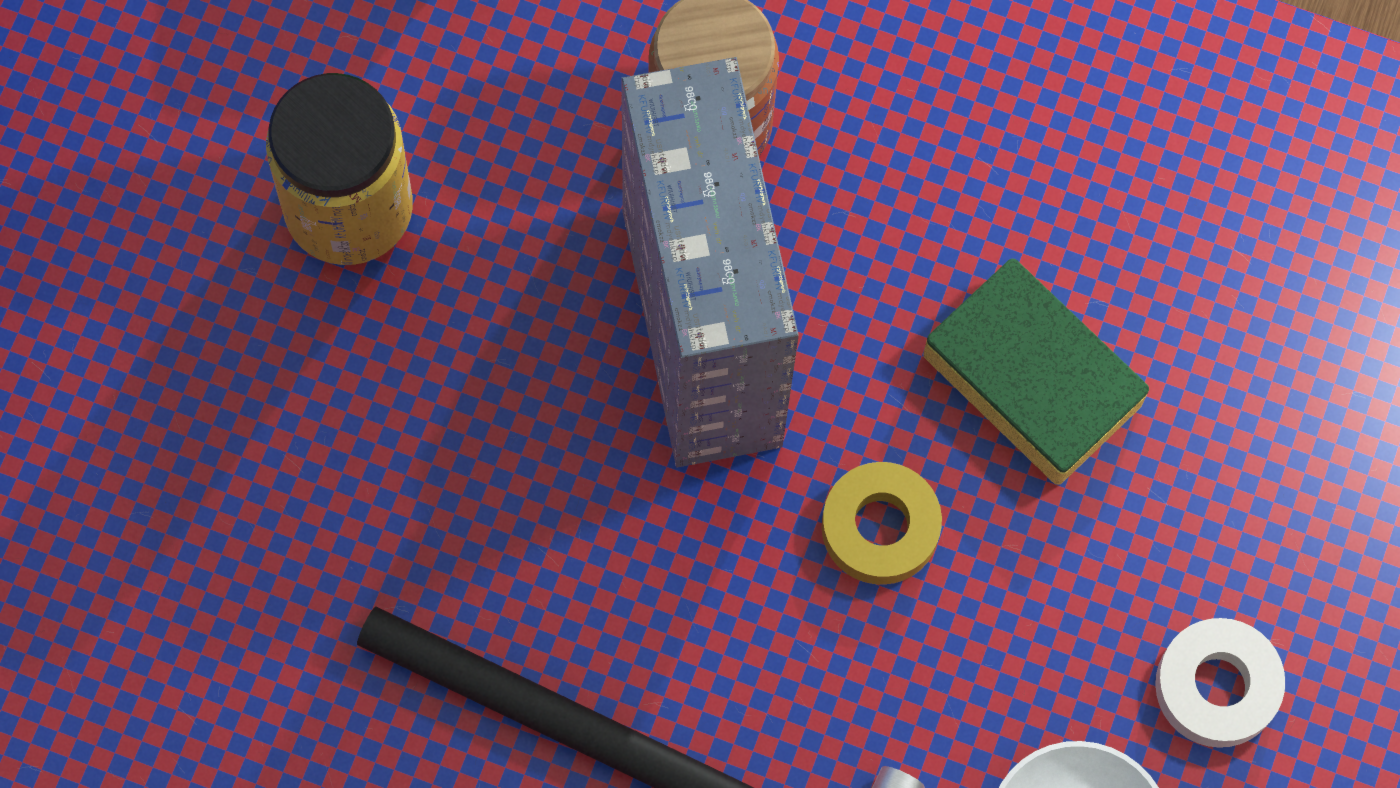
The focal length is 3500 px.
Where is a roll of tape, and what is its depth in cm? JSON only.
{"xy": [897, 493], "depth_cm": 203.5}
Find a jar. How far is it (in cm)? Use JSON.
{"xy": [339, 169], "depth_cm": 197.3}
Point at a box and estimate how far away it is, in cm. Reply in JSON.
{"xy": [707, 261], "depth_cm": 186.8}
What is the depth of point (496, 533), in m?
2.04
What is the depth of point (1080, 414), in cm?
203.6
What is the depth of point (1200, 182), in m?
2.12
